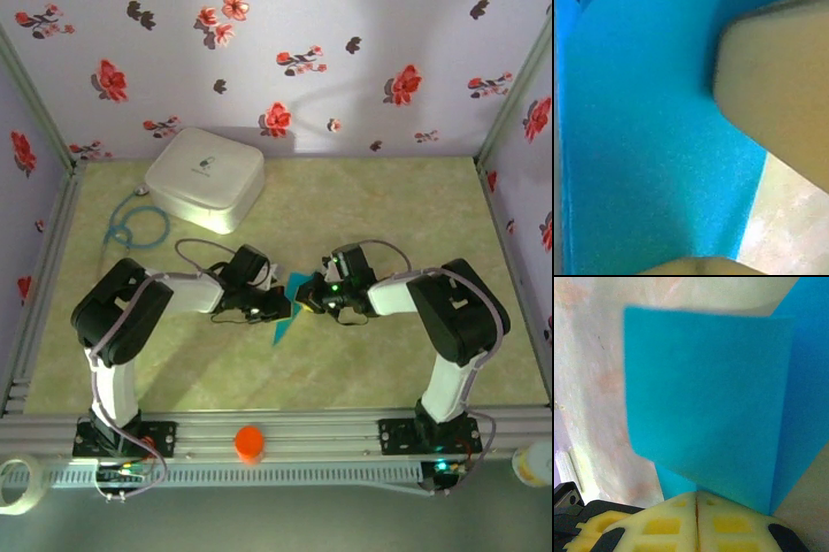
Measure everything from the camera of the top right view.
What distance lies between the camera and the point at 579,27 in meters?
0.07

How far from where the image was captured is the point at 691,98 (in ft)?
0.27

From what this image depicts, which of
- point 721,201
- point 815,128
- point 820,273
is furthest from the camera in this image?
point 820,273

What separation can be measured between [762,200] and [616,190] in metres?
0.04

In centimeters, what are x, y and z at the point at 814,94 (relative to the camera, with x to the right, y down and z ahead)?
(1.7, -0.6, 6.9)

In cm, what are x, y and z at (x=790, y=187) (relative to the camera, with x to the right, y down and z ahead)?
(2.2, 1.1, 11.4)

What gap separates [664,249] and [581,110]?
0.104ft

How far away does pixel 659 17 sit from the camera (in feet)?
0.24

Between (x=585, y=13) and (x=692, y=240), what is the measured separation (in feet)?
0.15

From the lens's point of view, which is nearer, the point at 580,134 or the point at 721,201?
the point at 580,134

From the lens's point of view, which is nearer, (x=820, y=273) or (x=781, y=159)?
(x=781, y=159)

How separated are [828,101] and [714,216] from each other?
0.04 m

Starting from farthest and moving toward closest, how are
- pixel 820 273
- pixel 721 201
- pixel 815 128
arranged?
pixel 820 273 > pixel 721 201 > pixel 815 128

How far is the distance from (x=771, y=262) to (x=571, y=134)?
66mm

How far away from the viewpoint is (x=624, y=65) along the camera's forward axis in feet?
0.23

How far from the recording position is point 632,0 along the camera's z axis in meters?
0.07

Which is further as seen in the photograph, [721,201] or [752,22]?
[721,201]

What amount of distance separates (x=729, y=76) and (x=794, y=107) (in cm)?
1.3

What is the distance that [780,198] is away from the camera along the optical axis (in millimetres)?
113

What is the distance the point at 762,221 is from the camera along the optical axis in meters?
0.11

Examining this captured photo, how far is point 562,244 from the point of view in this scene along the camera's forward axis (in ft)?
0.25

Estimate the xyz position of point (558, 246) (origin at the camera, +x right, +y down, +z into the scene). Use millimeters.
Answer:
(-19, 16, 75)

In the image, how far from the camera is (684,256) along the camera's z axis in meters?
0.09
